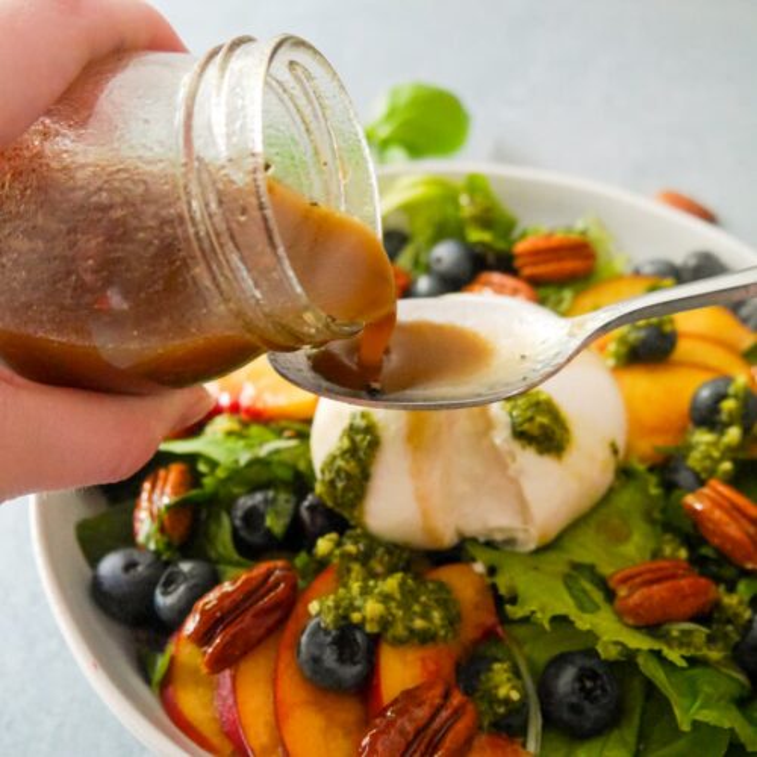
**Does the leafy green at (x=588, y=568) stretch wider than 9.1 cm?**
no

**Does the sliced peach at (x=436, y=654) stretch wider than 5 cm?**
no

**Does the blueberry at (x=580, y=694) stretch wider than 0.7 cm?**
yes

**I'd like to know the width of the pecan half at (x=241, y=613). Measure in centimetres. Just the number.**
1.5

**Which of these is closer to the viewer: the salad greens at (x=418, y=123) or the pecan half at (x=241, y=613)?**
pecan half

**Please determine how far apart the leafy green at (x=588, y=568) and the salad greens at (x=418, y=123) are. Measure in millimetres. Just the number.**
183

